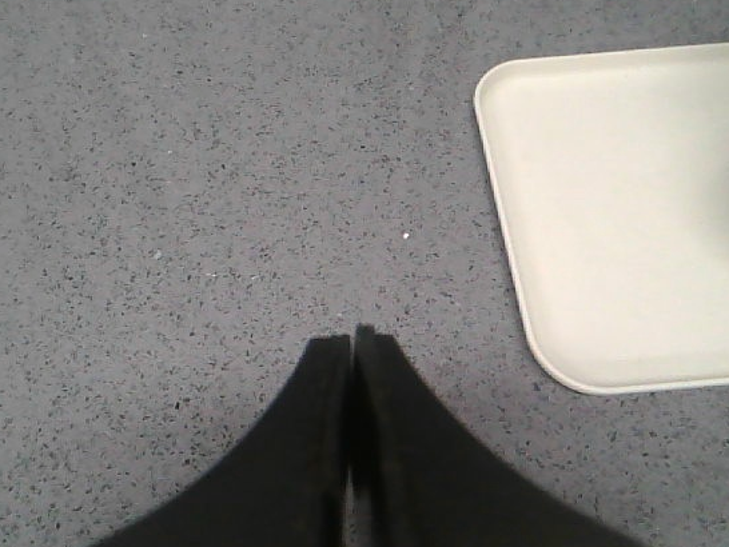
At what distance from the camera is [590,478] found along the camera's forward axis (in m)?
0.32

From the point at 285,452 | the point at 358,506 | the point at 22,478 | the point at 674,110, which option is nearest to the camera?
the point at 285,452

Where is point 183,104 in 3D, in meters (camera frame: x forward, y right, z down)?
(0.428, -0.120, -0.112)

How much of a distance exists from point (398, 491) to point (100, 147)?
39.4 centimetres

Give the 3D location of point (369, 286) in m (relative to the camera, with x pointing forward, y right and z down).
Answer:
(0.368, 0.003, 0.007)

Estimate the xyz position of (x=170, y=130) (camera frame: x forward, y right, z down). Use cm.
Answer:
(41.8, -12.6, -9.3)

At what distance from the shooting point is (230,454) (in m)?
0.08

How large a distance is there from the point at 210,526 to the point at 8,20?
51.3 cm

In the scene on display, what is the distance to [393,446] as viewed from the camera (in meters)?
0.08

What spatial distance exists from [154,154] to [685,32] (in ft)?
1.21

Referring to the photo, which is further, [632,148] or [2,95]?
[2,95]

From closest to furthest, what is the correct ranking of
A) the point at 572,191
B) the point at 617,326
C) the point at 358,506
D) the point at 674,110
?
the point at 358,506 → the point at 617,326 → the point at 572,191 → the point at 674,110

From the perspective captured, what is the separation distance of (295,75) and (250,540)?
1.347 feet

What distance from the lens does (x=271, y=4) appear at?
470 millimetres

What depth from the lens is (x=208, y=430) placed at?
1.092 ft

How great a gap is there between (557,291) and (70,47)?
1.205 ft

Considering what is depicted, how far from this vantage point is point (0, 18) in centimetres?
46.6

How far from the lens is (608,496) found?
0.32m

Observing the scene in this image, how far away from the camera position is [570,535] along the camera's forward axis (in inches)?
2.53

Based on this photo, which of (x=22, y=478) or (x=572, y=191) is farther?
(x=572, y=191)

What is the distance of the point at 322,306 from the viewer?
1.190ft

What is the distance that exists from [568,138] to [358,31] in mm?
165

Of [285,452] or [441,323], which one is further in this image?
[441,323]
